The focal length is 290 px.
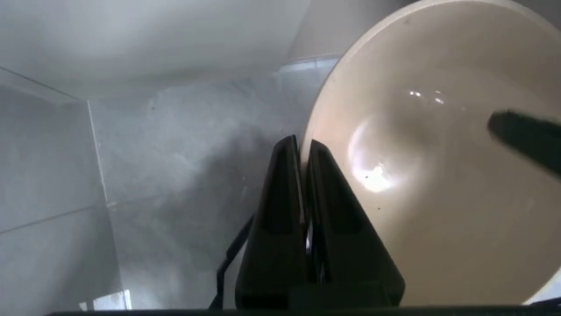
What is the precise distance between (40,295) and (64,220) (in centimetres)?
12.2

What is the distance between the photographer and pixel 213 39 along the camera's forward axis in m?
0.393

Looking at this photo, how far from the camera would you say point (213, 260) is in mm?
695

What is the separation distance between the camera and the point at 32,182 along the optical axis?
0.436 meters

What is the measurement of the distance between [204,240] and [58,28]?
0.518m

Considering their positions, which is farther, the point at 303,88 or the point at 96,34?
the point at 303,88

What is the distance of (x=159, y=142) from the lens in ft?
2.189

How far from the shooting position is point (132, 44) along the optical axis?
0.357m

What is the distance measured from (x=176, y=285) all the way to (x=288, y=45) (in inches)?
23.37

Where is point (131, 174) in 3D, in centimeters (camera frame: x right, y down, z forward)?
(-34.1, 2.8, 65.7)

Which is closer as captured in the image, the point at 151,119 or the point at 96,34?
the point at 96,34

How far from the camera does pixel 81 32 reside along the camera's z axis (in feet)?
1.005

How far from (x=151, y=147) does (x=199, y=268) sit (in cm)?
31.0

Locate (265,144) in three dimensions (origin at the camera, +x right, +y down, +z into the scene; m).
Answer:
(-0.037, -0.044, 0.717)

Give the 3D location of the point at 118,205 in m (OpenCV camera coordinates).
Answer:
(-0.370, 0.100, 0.654)

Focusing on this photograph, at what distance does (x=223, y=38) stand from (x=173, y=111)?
13.11 inches

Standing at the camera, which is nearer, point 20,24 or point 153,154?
point 20,24

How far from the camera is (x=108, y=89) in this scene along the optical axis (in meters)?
0.522

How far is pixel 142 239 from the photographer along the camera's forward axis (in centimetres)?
66.6

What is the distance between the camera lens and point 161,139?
667 mm
